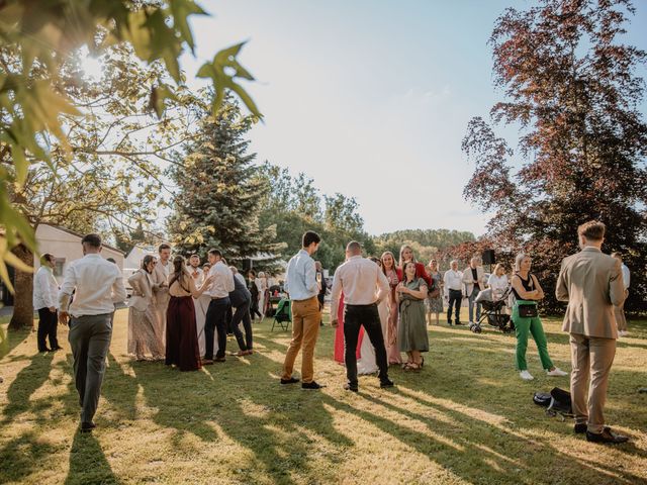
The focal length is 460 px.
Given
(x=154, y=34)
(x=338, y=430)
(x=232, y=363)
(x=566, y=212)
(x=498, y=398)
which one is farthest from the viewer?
(x=566, y=212)

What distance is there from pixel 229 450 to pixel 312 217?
228ft

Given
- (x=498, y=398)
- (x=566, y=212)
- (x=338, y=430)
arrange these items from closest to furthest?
(x=338, y=430) → (x=498, y=398) → (x=566, y=212)

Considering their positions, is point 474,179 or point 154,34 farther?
point 474,179

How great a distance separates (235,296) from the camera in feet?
33.0

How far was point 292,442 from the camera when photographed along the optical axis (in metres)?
4.62

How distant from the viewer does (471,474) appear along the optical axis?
3838 millimetres

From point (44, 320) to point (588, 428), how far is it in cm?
1074

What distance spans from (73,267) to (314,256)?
54437 millimetres

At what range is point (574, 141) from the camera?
60.1 ft

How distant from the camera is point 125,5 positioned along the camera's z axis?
3.51 feet

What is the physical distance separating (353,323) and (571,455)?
3.28m

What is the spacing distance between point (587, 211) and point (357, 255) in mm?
13800

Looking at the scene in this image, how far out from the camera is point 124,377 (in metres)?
7.73

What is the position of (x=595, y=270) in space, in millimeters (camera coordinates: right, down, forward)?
(2809, 287, 4703)

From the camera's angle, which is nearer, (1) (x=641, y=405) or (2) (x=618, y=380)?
(1) (x=641, y=405)

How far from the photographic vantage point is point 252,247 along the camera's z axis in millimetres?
25000

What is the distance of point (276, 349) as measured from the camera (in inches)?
420

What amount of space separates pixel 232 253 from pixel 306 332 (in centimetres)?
1834

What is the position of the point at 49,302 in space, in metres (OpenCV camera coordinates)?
(-6.00, 1.32, 9.98)

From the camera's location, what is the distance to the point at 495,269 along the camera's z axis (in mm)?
13859

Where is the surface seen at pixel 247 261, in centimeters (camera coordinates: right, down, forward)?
(-397, 97, 2370)

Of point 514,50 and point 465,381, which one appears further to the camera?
point 514,50
